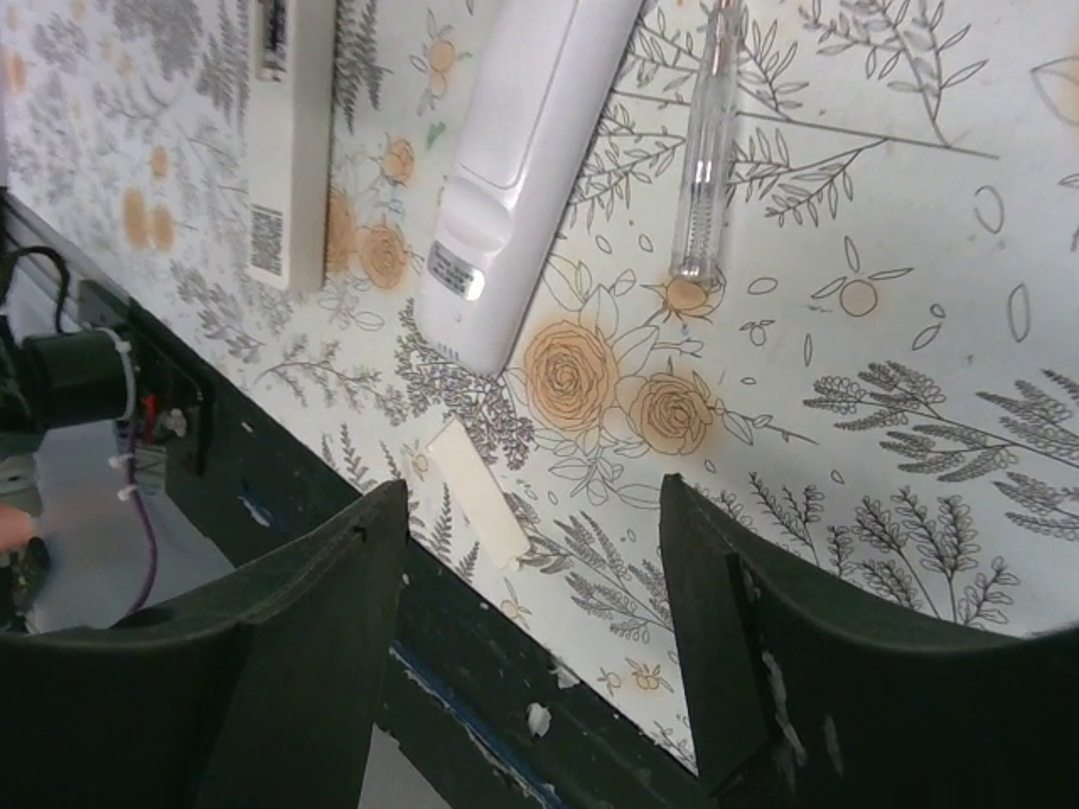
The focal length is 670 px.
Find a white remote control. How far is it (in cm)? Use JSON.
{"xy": [552, 54], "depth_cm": 19.3}
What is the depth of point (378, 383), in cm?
30.0
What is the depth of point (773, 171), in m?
0.178
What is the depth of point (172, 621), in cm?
7.3
